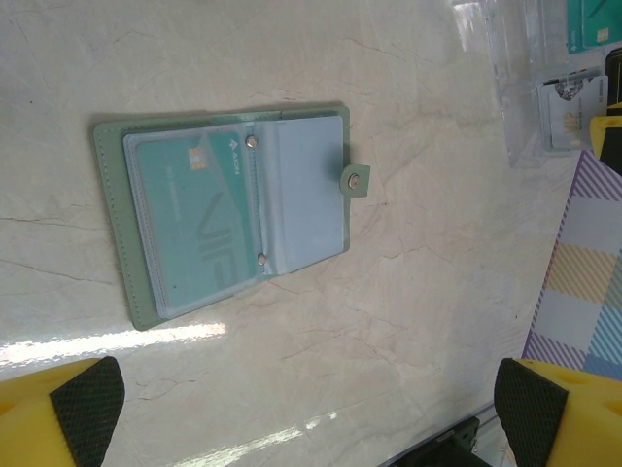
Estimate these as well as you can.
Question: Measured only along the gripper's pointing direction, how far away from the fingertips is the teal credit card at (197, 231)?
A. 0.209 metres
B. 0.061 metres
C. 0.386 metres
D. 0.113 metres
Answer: D. 0.113 metres

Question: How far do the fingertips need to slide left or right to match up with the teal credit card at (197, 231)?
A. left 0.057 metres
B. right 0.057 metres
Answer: A. left 0.057 metres

